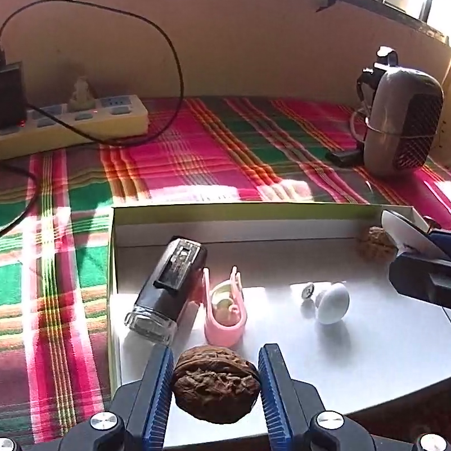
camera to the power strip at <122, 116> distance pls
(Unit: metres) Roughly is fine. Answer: 0.34
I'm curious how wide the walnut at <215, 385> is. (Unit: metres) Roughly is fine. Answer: 0.03
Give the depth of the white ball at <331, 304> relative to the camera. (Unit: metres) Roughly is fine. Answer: 0.20
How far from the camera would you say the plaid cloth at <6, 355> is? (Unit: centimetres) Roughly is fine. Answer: 17
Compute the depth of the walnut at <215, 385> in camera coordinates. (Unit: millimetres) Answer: 104
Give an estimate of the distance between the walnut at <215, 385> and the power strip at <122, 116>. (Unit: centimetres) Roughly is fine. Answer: 32
